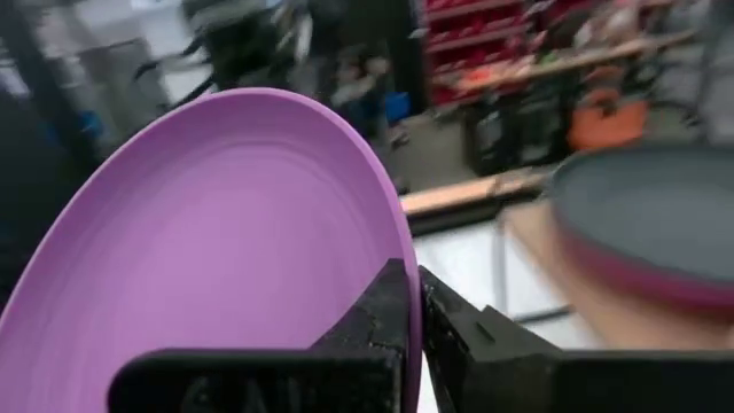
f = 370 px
**Question:** Is the surface at (345, 249) nearer to the camera than the surface at (424, 20), or the other way round?
**Answer:** The surface at (345, 249).

**Question:** Tell me how far into the scene the surface at (562, 48) sits, measured from the camera.
**Answer:** 9.9 ft.

**Question:** From the camera's point of view, which is nearer: the surface at (209, 145) or the surface at (506, 130)?
**Answer:** The surface at (209, 145).

**Question:** If I drew a straight line from the surface at (563, 157) to the surface at (666, 59), how long would it be?
**Answer:** 4.3 ft.

**Question:** How far do you reckon the surface at (424, 20) is from the surface at (209, 145)?
**Answer:** 13.5 ft.

**Question:** What's the depth of the surface at (563, 157) in this frame?
**Answer:** 9.3 ft.

**Question:** How much distance lies between the surface at (562, 48) and the surface at (345, 249), point to point?
**Answer:** 11.7 ft.

